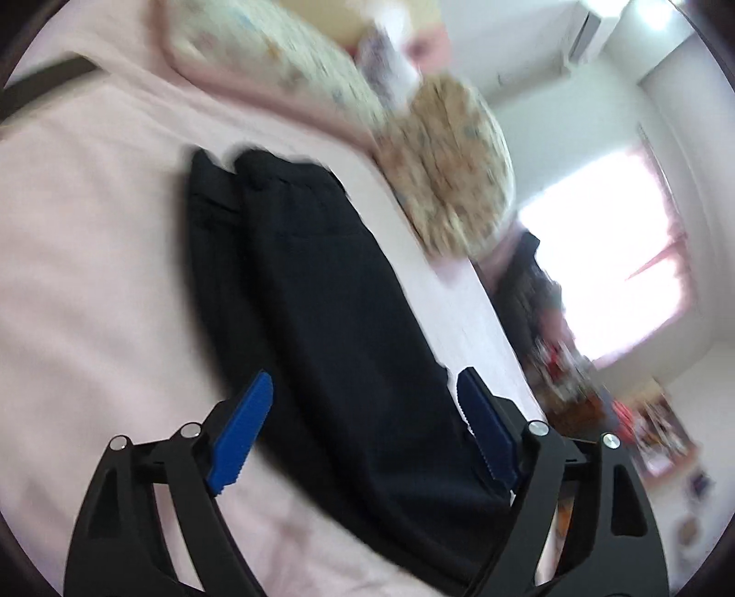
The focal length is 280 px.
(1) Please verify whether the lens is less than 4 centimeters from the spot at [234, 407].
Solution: No.
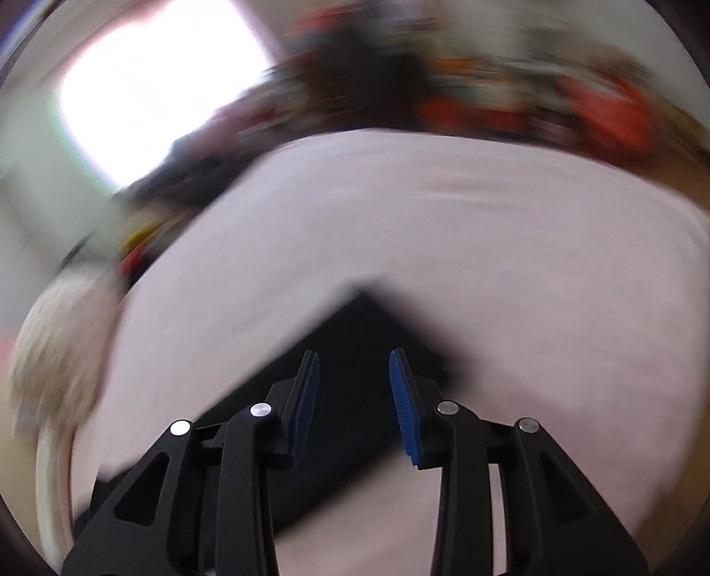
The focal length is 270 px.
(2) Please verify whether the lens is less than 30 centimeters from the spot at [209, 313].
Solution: No.
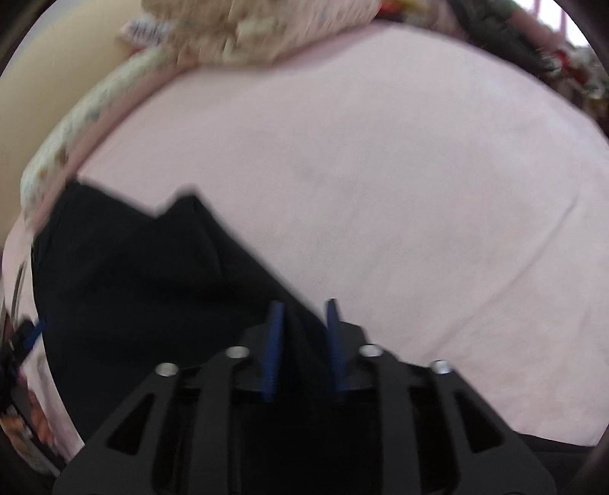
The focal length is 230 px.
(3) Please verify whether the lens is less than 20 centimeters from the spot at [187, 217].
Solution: Yes.
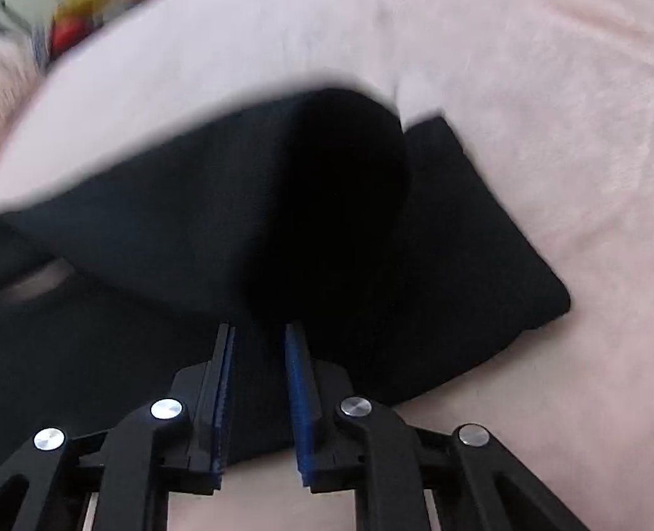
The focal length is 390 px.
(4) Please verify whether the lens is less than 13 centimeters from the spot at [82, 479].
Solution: Yes.
